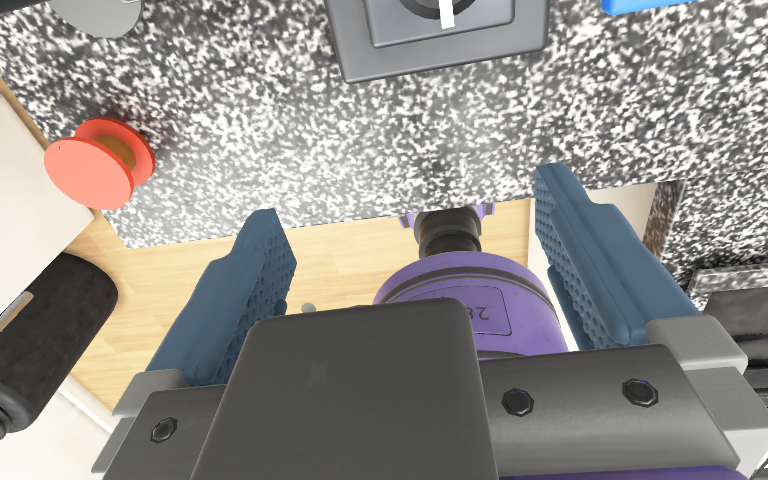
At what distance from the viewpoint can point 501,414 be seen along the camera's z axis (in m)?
0.064

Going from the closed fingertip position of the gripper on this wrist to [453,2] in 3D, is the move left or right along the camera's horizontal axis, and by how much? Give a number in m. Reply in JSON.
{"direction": "right", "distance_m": 0.037}

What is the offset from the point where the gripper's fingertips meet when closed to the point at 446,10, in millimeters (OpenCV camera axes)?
(33, -144, 116)

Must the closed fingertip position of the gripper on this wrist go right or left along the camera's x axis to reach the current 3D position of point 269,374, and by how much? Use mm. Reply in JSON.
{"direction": "left", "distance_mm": 22}

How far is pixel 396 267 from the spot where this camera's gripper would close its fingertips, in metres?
1.757

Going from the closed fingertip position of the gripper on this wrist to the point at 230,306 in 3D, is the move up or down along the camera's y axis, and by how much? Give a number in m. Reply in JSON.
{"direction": "down", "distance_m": 0.026}

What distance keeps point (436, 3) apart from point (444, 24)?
0.014m

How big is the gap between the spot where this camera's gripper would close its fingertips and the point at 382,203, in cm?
38.9

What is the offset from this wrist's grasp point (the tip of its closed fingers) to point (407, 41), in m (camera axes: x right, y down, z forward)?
(0.012, -0.158, 0.189)

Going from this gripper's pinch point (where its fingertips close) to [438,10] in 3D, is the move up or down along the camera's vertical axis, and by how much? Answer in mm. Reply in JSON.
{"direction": "up", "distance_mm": 145}

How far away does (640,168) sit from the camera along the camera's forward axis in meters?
0.500

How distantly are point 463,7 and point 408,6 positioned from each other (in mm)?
37

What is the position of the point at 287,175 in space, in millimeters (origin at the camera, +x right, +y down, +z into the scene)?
(-122, -81, 523)

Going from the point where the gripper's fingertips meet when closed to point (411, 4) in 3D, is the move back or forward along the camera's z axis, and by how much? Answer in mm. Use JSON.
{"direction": "forward", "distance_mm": 119}

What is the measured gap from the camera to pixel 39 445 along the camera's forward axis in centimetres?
242.7

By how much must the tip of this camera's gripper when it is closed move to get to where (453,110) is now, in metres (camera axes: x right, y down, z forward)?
(0.069, -0.136, 0.305)

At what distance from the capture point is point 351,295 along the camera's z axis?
2037 millimetres

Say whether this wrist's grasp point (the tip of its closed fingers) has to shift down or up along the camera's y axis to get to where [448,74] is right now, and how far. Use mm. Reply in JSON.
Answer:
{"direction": "up", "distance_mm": 167}

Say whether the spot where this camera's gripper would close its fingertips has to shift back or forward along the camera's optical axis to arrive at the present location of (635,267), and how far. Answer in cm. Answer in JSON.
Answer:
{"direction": "back", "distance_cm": 6.3}
